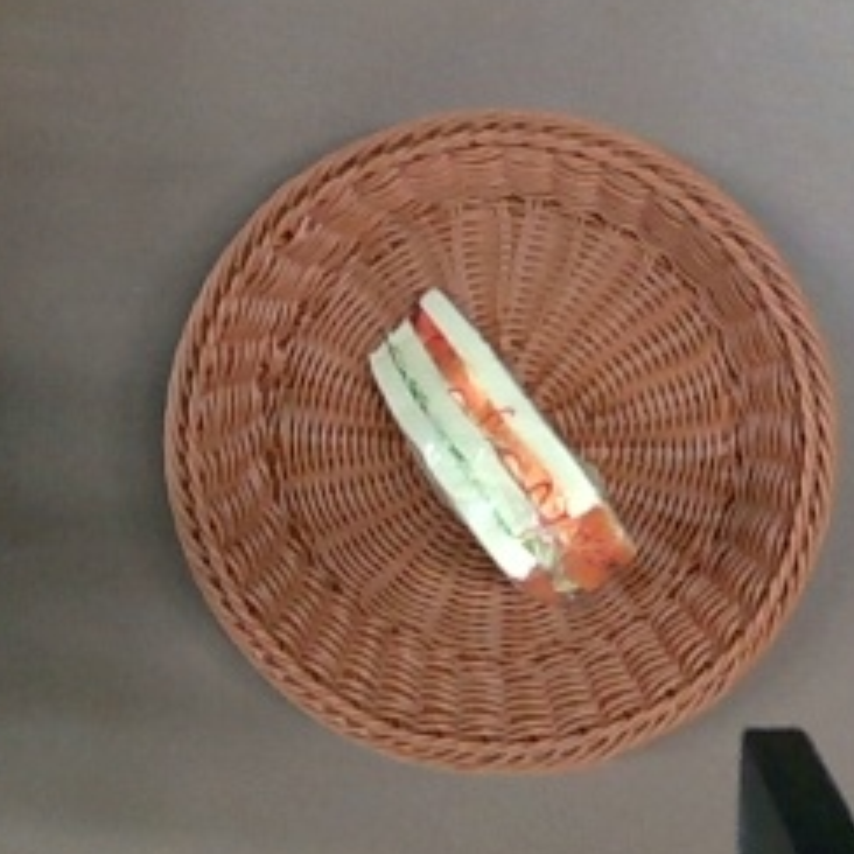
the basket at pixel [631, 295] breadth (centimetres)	29.2
